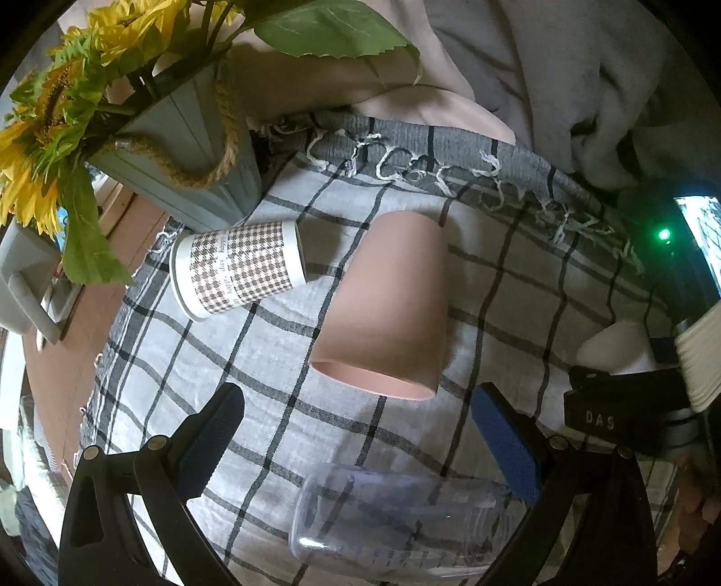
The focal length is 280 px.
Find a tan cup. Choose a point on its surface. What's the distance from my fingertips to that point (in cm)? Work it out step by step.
Where the fingertips would meet: pixel (356, 378), depth ≈ 13.1 cm
Tan cup: pixel (381, 341), depth ≈ 12.6 cm
Forward = object depth − fingertip depth = 12.6 − 13.1 = -0.5 cm
Right of the fingertips ≈ 1.2 cm
Down from the fingertips ≈ -1.9 cm
Total distance = √(forward² + right² + down²) = √((-0.5)² + 1.2² + (-1.9)²) = 2.3 cm
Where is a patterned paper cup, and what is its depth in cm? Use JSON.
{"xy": [221, 271], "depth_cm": 17.1}
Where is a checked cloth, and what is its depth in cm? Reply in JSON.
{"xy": [529, 298], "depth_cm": 19.3}
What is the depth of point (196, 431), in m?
0.070
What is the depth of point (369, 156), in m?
0.248
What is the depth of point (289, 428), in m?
0.181
